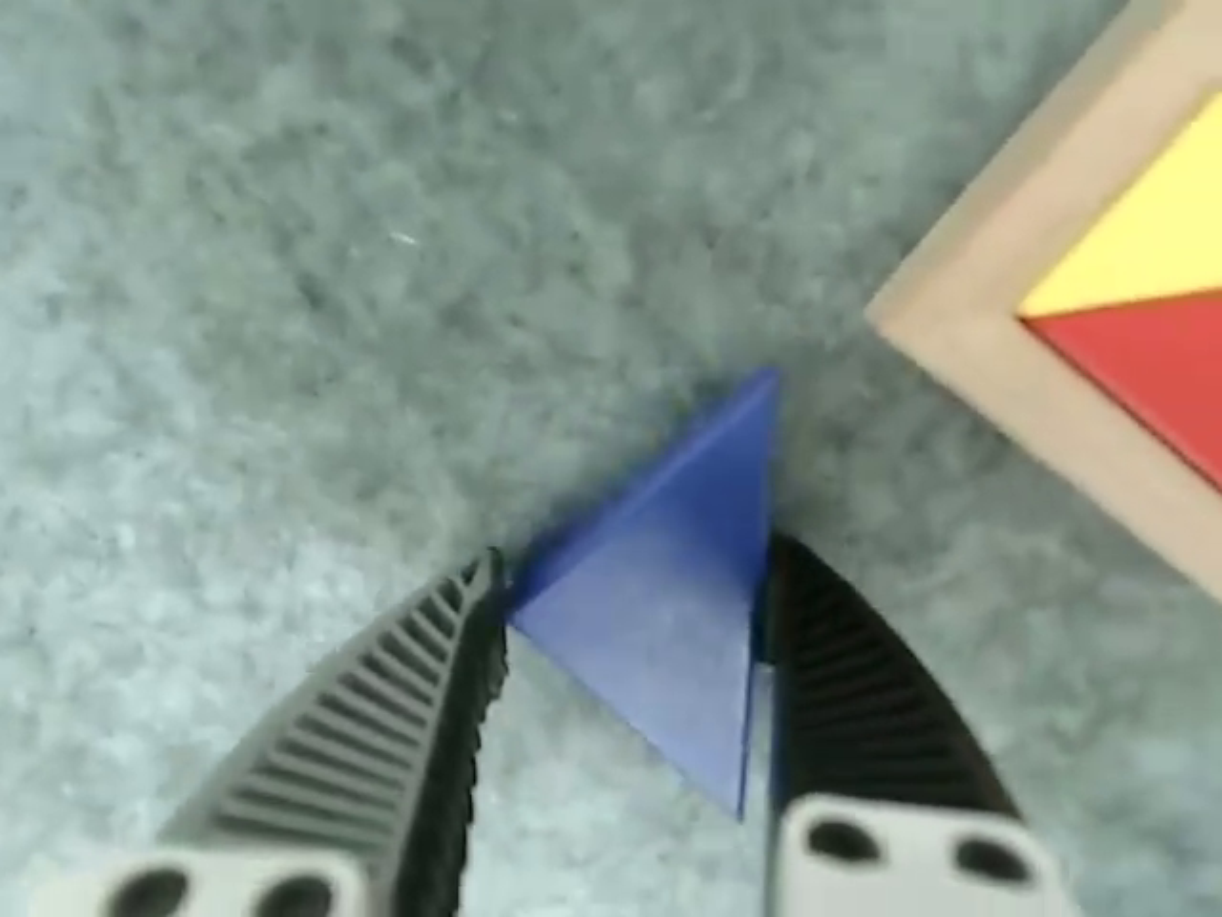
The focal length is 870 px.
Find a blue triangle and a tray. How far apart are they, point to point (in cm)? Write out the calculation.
Blue triangle: at (657, 572), depth ≈ 10.4 cm
Tray: at (993, 289), depth ≈ 9.2 cm
Offset in the image plane ≈ 4.7 cm
Depth offset = 10.4 - 9.2 = 1.2 cm
Straight-line distance = √(offset in the image plane² + depth offset²) = √(4.7² + 1.2²) = 4.9 cm
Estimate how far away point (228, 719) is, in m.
0.121
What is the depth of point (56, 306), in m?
0.094
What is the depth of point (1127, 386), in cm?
9.6
